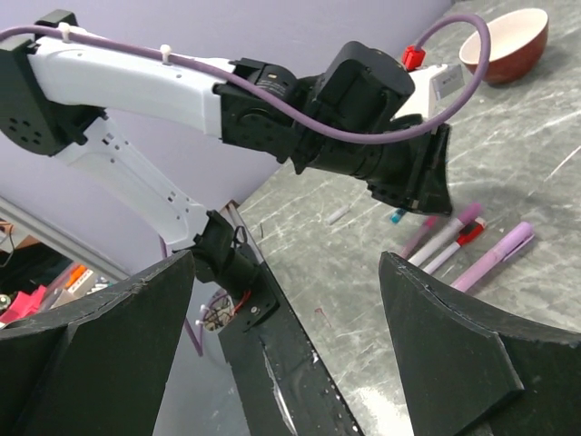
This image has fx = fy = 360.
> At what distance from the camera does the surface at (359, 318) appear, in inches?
Depth: 17.2 inches.
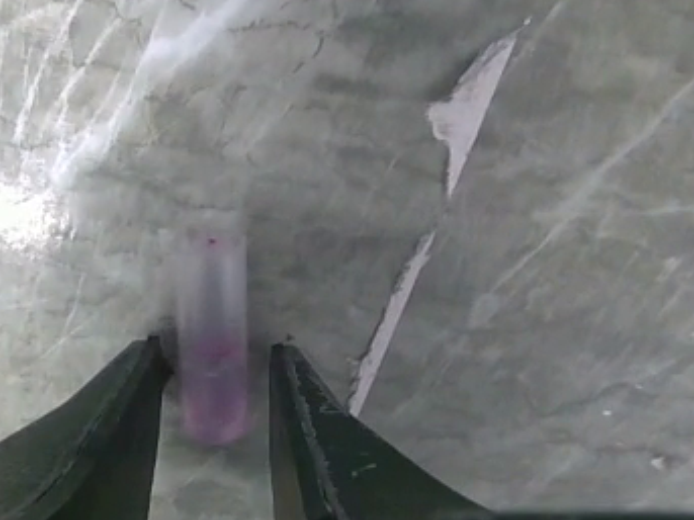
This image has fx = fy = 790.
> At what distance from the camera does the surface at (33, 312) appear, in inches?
Depth: 5.6 inches.
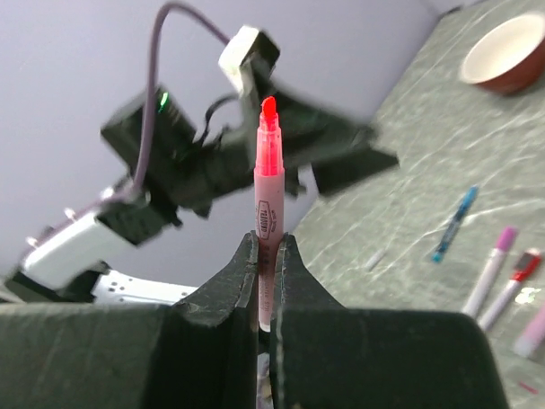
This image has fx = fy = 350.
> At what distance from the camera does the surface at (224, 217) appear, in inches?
Depth: 31.6 inches.
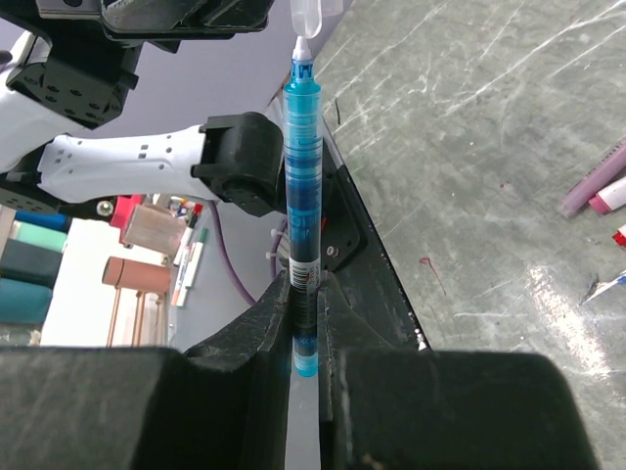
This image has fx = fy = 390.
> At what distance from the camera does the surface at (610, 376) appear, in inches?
Depth: 7.9 inches.
